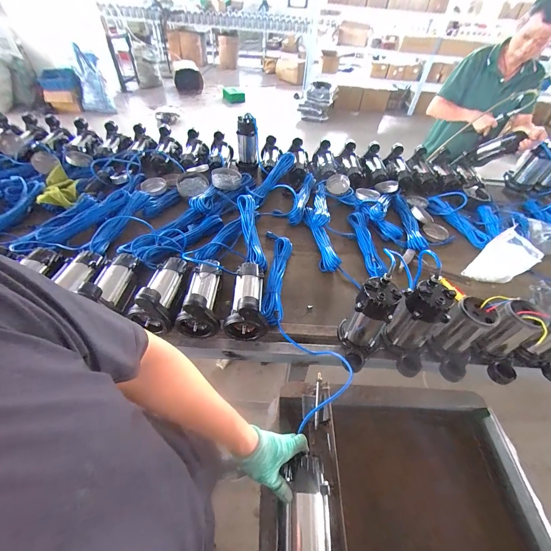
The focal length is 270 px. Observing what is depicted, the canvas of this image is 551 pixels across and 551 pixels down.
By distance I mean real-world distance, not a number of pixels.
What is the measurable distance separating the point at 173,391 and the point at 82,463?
0.21 metres

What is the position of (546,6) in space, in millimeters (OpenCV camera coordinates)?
(1162, -1154, 1143)

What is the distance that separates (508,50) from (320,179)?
108.7 centimetres

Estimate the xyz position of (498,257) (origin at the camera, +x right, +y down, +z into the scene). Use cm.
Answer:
(77.9, -6.3, 93.2)

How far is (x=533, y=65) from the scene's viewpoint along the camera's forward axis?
1323 millimetres

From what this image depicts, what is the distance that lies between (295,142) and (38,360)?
143.6cm

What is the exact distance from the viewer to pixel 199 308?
0.69 m

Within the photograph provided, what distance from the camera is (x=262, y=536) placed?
513mm

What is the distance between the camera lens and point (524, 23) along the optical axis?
1.22 m

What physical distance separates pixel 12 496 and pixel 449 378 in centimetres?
86.0

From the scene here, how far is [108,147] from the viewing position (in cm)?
141.5

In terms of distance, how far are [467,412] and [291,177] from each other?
1.21 metres

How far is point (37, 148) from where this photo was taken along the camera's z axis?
4.447 feet

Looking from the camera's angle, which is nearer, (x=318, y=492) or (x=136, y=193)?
(x=318, y=492)

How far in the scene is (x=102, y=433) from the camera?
8.77 inches

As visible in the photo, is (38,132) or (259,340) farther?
(38,132)

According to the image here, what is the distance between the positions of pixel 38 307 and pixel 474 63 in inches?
79.03

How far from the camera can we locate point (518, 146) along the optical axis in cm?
131.2

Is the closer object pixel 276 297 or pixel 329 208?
pixel 276 297

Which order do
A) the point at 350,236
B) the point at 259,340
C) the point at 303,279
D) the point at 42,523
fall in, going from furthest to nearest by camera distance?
the point at 350,236 > the point at 303,279 > the point at 259,340 > the point at 42,523

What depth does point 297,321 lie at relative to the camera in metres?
0.84

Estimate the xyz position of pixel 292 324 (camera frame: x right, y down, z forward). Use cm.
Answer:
(5.4, 15.3, 83.2)

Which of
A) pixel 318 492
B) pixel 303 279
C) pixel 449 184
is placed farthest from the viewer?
pixel 449 184
